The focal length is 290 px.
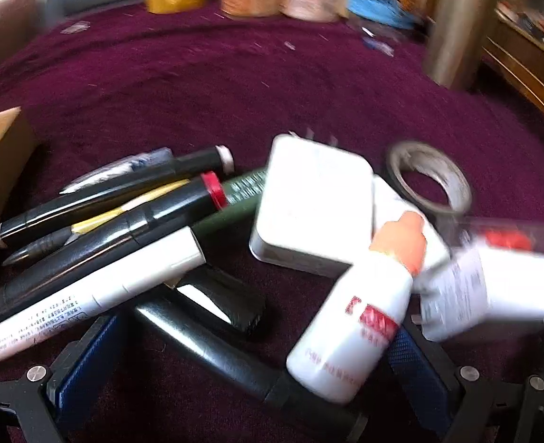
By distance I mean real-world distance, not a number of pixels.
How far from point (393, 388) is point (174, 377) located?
8.6cm

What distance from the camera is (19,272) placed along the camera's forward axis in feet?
0.36

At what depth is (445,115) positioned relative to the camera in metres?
0.21

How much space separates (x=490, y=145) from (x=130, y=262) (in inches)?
10.85

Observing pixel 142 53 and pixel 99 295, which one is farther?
pixel 142 53

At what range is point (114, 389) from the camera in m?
0.09

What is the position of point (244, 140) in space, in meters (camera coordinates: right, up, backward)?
(-0.016, 0.049, -0.172)

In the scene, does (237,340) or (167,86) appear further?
(167,86)

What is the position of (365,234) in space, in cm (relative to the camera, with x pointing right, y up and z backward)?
(3.6, -0.5, -10.8)

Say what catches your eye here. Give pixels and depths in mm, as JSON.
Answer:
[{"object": "leaning glue bottle", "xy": [350, 324], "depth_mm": 82}]

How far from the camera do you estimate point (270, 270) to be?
12.4 cm

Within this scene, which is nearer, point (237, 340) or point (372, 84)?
point (237, 340)

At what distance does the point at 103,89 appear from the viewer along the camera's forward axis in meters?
0.21

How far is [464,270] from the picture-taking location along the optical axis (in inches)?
3.42

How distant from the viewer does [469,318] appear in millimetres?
79

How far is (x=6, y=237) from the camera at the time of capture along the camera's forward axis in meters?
0.11

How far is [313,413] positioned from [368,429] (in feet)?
0.11

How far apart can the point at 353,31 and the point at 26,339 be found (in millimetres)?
432
